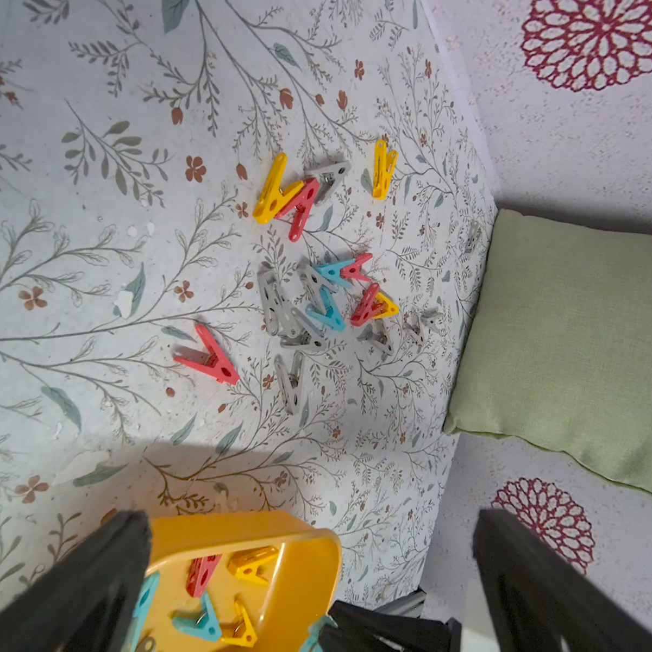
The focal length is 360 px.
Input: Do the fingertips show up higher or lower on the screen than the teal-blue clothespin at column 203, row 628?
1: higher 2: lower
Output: 1
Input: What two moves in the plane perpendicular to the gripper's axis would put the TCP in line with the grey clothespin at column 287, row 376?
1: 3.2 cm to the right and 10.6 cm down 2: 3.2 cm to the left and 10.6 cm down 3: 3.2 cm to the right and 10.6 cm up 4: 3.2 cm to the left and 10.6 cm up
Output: 2
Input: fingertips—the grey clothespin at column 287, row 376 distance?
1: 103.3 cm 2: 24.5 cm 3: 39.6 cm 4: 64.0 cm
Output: 2
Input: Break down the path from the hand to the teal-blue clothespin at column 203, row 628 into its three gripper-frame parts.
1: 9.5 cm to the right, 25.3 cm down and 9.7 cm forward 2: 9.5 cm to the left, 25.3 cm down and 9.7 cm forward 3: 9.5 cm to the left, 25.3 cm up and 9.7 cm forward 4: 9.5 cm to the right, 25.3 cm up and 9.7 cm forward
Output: 2
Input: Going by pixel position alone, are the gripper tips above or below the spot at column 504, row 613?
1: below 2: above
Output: 2
